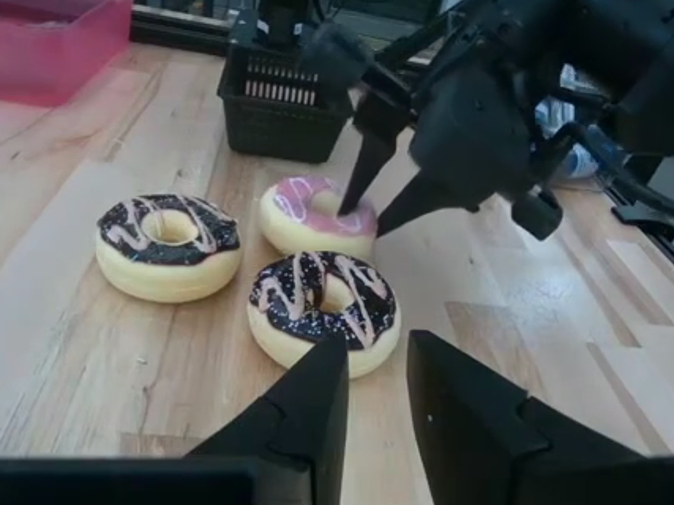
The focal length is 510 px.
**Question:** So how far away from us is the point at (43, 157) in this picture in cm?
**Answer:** 38.5

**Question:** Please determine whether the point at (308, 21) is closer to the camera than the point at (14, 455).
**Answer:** Nope.

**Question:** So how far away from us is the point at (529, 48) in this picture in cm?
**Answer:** 25.1

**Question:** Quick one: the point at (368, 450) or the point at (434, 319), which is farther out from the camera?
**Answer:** point at (434, 319)

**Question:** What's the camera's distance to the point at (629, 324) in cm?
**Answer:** 35.5

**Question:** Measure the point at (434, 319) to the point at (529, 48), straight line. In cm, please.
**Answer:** 16.1

